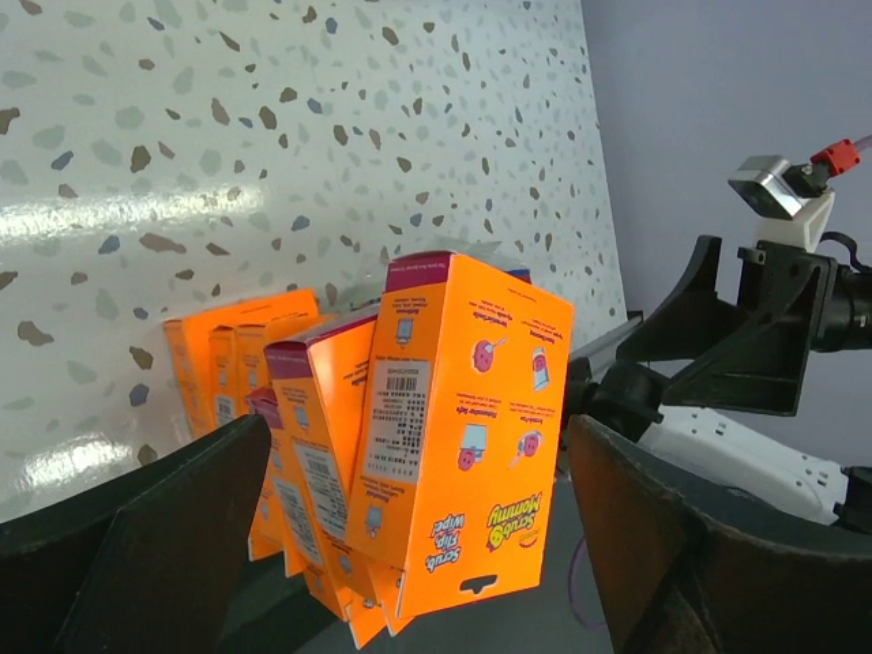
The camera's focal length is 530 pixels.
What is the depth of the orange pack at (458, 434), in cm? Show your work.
True size: about 14.9 cm
Edges: (434, 609), (483, 265)
Size in the image = sqrt((483 - 434)^2 + (609 - 265)^2) = 347 px
Depth = focal length * true size / size in the image = 530 * 14.9 / 347 = 22.8 cm
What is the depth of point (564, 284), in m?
0.748
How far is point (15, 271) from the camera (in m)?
0.321
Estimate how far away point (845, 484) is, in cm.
53.2
